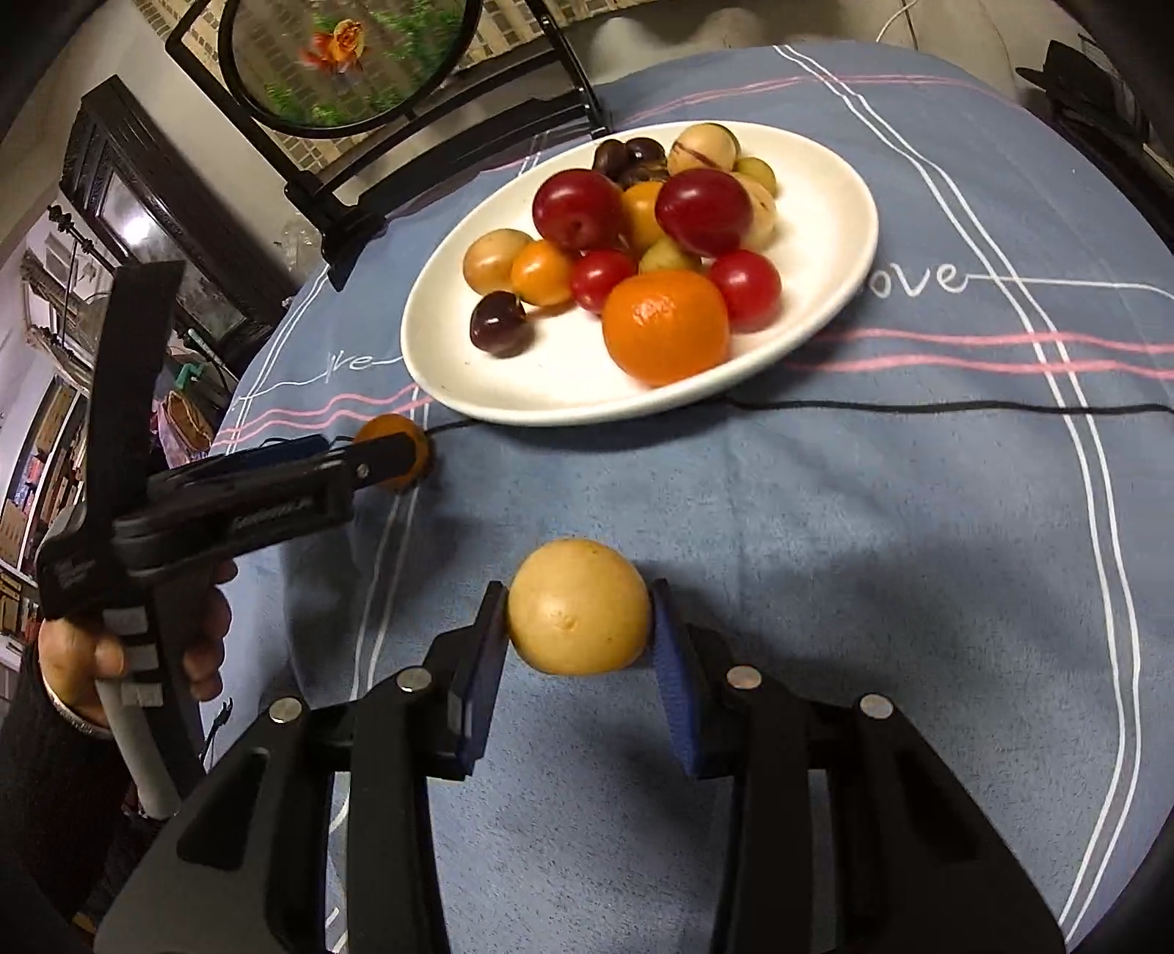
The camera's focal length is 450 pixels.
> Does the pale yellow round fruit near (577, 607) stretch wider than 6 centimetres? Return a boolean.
False
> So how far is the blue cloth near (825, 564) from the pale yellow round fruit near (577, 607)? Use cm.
~7.7 centimetres.
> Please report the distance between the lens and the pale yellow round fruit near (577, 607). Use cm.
~10.2 centimetres.
